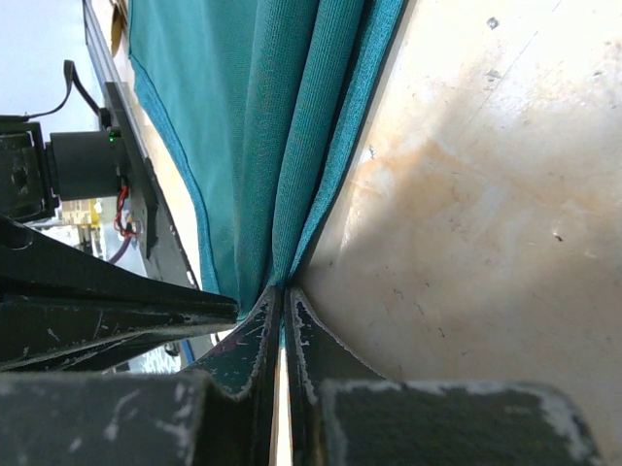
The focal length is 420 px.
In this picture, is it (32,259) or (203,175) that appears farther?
(203,175)

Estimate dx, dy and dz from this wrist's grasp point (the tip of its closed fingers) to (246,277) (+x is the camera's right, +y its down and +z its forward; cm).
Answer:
(-1.4, -0.5, 0.6)

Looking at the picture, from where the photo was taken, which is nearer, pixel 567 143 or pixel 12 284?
pixel 567 143

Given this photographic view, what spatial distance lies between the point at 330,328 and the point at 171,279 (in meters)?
0.222

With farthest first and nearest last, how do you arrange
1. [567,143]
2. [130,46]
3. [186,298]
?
1. [130,46]
2. [186,298]
3. [567,143]

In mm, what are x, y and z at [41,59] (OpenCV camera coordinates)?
(-382, -246, 577)

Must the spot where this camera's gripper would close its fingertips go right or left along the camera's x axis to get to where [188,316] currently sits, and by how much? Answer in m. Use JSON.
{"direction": "left", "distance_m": 0.033}

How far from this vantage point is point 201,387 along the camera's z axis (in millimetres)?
33

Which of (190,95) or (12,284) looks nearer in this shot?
(12,284)

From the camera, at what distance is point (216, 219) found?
0.666 ft

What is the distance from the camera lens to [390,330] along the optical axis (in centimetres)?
10.9

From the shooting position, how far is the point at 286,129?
12.0 centimetres

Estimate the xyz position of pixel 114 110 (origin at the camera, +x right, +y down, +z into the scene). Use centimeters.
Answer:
(-19.2, -12.0, 40.2)

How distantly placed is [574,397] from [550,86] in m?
0.050

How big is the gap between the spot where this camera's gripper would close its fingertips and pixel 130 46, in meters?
0.253

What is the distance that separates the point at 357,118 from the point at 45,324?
0.096 metres

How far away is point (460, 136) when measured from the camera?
0.082m

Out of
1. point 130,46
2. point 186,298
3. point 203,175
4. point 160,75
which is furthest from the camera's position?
point 130,46

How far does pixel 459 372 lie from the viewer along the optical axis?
9.1 cm

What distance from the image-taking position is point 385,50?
0.095 m

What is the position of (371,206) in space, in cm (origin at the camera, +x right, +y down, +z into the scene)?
(1.5, -0.7, 10.8)

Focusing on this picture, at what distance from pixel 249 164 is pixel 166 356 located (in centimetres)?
29.7

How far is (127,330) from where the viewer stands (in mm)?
125

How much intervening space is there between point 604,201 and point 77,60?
0.707m

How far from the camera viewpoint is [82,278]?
118mm

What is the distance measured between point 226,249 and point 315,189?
8.3 cm

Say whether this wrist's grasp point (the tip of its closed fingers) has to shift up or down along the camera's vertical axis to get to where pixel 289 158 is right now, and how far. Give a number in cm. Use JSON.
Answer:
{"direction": "up", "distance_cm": 4.2}
